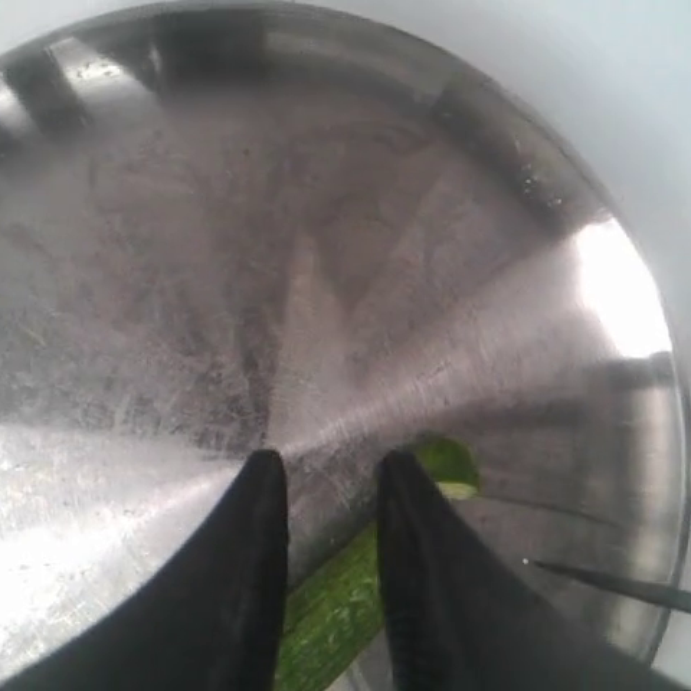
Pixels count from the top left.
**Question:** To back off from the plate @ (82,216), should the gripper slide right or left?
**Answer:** right

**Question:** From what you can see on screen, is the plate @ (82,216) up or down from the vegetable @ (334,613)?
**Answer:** up

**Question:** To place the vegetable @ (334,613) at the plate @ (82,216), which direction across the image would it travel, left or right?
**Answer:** left

